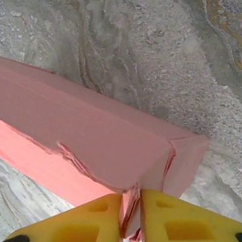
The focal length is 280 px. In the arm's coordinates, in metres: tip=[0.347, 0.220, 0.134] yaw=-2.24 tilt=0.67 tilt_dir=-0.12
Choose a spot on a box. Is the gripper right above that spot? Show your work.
Box: pixel (43, 121)
Going straight down, the gripper lands at: (131, 204)
Offset right in the picture ≈ -0.041 m
Offset up in the picture ≈ 0.030 m
Picture right, in the arm's axes = (cos(yaw), sin(yaw)) = (cos(-2.24), sin(-2.24)) = (-0.620, -0.784)
Picture up, in the arm's axes = (-sin(yaw), cos(yaw)) = (0.784, -0.620)
Move = offset right * picture right + offset up * picture up = -0.041 * (-0.620, -0.784) + 0.030 * (0.784, -0.620) = (0.049, 0.014) m
Goal = tip + move = (0.347, 0.220) + (0.049, 0.014) = (0.396, 0.234) m
Length of the move = sqrt(0.049^2 + 0.014^2) = 0.051 m
Lined up (within 0.02 m)? 0.051 >= 0.02, so no
